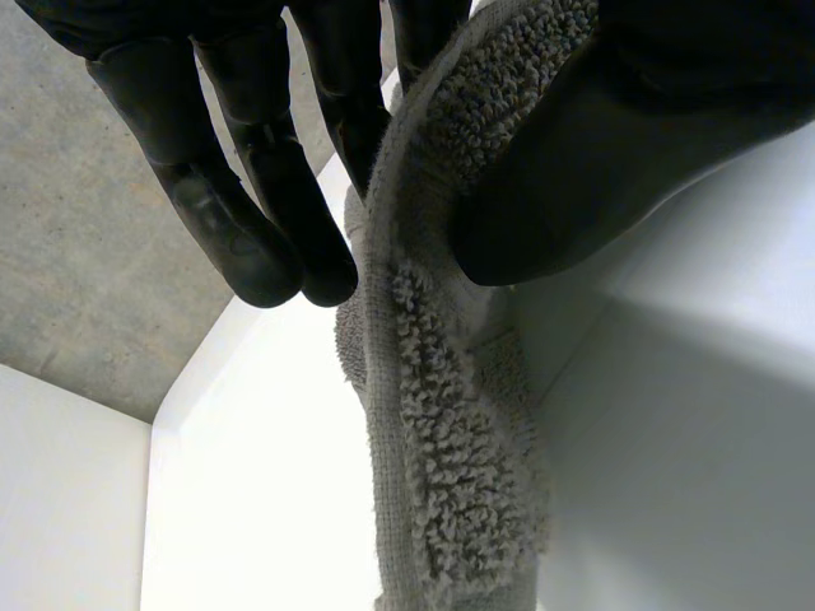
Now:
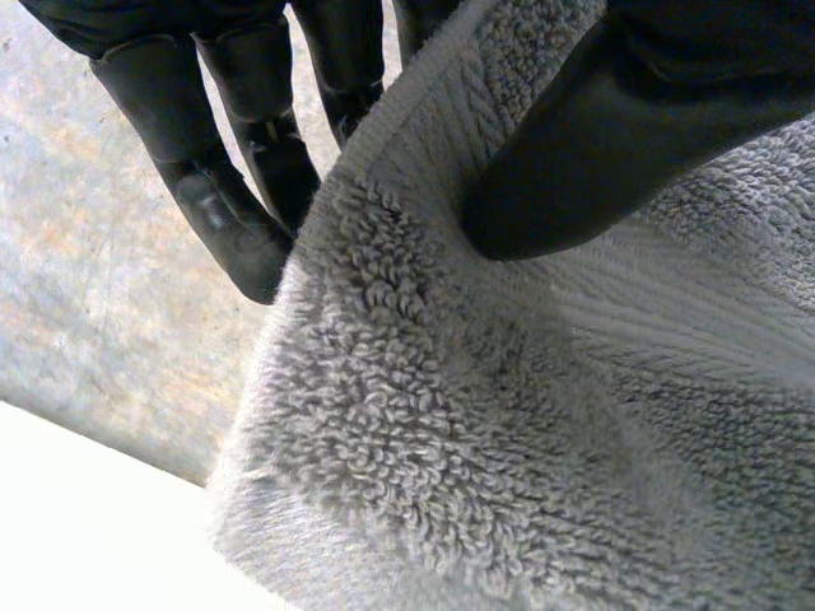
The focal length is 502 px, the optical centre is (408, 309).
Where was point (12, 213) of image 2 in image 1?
out of view
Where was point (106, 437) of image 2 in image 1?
out of view
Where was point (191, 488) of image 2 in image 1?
[11, 372]
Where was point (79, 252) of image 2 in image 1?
out of view
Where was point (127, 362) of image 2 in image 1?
out of view
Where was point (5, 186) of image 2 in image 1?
out of view
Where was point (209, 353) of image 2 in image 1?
[30, 240]
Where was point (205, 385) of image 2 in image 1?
[27, 272]
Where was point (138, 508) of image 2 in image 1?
out of view
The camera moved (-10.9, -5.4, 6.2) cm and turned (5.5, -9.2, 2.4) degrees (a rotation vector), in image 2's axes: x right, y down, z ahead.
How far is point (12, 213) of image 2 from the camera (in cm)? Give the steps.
Match in image 1: out of view, so can't triangulate
Estimated depth ~ 49.1 cm
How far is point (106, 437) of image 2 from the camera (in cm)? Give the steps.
Match in image 1: out of view, so can't triangulate
Estimated depth ~ 55.3 cm
